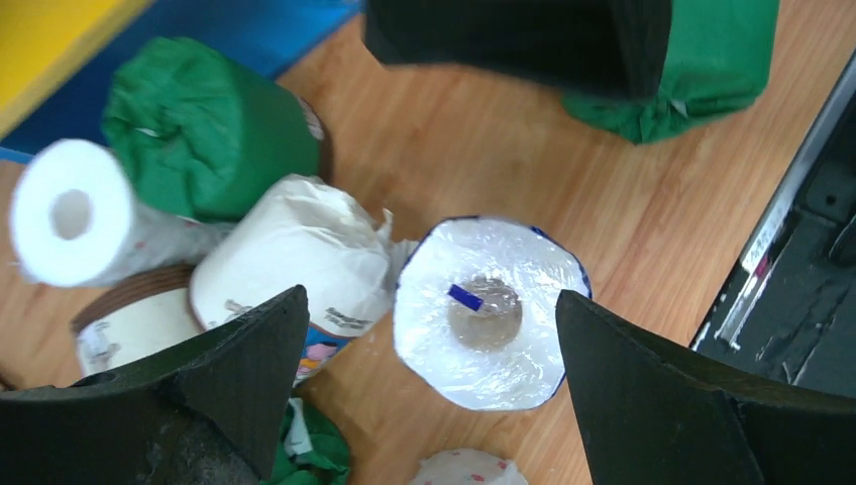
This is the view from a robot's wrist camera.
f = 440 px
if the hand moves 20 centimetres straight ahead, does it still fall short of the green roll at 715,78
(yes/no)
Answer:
No
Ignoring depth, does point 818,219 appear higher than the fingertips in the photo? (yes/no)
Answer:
Yes
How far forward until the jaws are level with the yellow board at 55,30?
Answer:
About 21.1 centimetres
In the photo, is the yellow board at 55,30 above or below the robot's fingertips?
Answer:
Above
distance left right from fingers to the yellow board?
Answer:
Left: 25.3 centimetres
